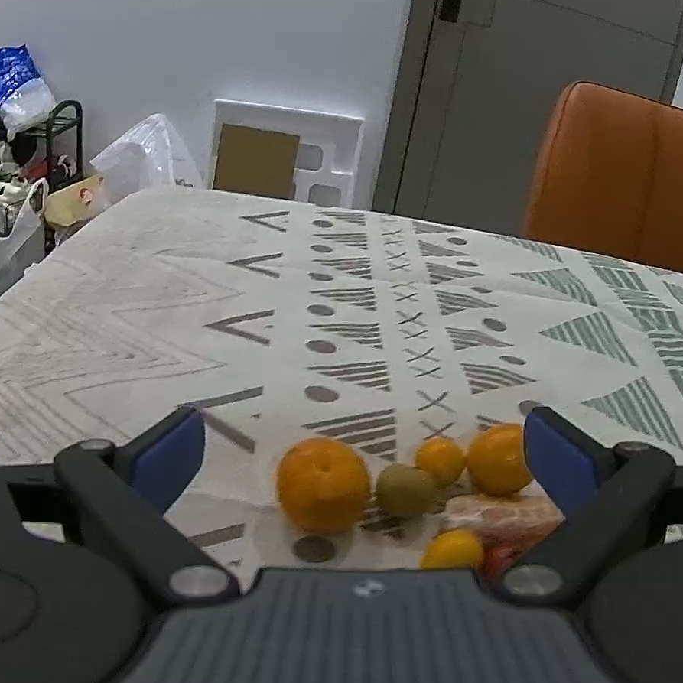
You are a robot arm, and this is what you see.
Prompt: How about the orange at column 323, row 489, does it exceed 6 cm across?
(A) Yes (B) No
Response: B

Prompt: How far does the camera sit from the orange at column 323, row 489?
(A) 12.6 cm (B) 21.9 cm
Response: B

